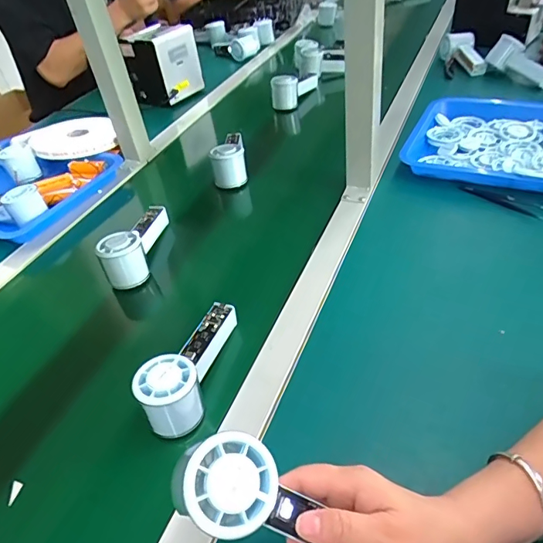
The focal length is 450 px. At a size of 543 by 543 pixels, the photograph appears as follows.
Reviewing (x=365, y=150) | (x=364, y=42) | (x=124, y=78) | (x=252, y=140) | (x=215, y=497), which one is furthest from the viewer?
(x=252, y=140)

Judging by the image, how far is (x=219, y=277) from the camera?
104.8cm

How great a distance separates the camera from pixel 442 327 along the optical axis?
817 mm

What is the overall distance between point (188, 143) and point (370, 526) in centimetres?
98.5

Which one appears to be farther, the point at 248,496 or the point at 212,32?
the point at 212,32

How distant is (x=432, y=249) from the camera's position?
71.7 centimetres

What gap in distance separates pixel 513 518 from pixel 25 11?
1295mm

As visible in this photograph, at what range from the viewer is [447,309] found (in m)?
0.790

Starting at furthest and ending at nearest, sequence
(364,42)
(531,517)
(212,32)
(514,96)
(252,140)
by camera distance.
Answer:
(252,140)
(212,32)
(514,96)
(364,42)
(531,517)

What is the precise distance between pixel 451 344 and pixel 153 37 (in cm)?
85.8

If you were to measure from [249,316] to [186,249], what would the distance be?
0.220 m

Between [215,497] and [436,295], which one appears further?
[436,295]

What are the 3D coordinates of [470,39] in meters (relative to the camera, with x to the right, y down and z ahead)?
(0.445, -0.517, 1.005)

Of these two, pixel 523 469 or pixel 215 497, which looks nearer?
pixel 215 497

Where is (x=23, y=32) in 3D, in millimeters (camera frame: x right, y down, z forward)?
(-594, -574, 1077)

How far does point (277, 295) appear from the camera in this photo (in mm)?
994

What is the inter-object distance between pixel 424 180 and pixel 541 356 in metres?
0.383

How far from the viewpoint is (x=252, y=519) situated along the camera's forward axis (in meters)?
0.264

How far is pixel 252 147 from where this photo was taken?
62.07 inches

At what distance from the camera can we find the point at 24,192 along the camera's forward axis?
69.3 cm

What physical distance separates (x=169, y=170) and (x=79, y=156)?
13.08 inches

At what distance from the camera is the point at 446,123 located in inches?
31.40

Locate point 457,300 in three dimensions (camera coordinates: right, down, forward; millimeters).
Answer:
(319, 50, 770)
